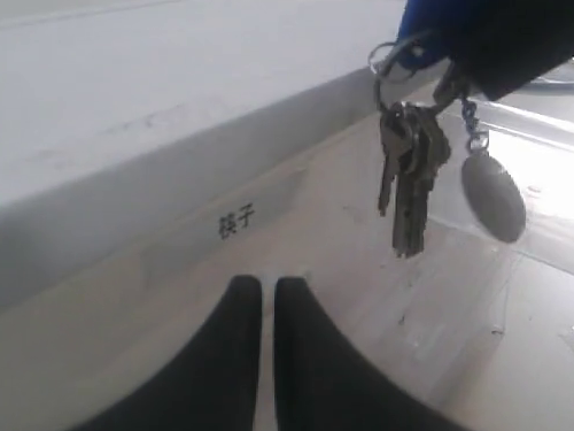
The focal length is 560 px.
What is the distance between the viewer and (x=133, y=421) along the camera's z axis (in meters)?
0.064

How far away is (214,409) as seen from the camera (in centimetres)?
6.7

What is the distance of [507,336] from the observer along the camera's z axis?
41.2 centimetres

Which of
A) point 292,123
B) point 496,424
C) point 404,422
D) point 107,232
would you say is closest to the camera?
point 404,422

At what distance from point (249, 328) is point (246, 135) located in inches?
1.91

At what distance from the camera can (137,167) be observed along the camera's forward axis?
0.331 ft

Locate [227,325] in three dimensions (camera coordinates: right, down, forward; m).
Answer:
(-0.009, 0.018, 0.091)

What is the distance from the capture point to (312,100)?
14.3cm

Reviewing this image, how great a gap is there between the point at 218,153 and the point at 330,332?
4.7 cm

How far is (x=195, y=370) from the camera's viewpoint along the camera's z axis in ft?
0.254

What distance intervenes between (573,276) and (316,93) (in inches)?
15.96

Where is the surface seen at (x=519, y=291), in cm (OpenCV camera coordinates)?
(18.3, 5.9, 45.7)

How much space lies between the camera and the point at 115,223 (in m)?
0.099

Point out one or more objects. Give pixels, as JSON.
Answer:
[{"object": "bold black label", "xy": [238, 220]}, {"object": "oval grey tag", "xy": [493, 198]}, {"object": "keys", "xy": [412, 176]}]

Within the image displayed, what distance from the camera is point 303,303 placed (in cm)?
10.0

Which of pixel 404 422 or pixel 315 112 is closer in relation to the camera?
pixel 404 422

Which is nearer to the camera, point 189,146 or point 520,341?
point 189,146

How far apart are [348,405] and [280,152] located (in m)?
0.079
